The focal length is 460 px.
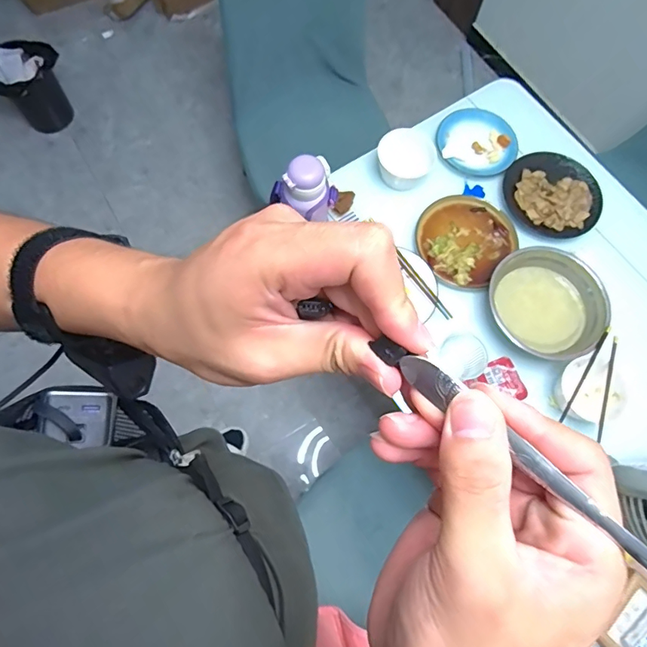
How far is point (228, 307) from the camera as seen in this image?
187 millimetres

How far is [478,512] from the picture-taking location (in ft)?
0.522

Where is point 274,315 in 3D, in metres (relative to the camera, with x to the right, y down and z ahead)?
(-0.021, -0.003, 0.193)

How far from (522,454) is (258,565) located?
0.252 metres

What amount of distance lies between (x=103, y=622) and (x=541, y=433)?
21.0 centimetres

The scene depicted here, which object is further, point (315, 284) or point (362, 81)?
point (362, 81)

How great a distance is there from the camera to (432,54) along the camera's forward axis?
2.144 metres

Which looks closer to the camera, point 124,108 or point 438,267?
point 438,267

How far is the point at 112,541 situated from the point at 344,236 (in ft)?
0.660

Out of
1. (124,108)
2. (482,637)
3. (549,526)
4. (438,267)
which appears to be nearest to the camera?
(482,637)

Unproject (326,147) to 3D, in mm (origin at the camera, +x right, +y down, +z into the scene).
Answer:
(9, -619, 1631)

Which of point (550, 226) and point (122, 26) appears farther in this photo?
point (122, 26)

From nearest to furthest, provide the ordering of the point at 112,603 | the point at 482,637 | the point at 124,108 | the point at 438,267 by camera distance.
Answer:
the point at 482,637
the point at 112,603
the point at 438,267
the point at 124,108

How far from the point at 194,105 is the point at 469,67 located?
1.267 metres

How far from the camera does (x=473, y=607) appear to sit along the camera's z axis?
0.150 metres

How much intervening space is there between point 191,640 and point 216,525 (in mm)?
79

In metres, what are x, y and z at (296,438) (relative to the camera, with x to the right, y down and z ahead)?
(-0.090, 0.386, 1.555)

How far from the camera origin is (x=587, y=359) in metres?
0.809

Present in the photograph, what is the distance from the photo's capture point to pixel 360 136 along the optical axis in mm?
1610

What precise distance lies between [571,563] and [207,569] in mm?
211

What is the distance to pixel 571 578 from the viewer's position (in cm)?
16.3

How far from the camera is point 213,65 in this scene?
2.087 metres

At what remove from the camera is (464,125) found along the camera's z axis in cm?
101.3
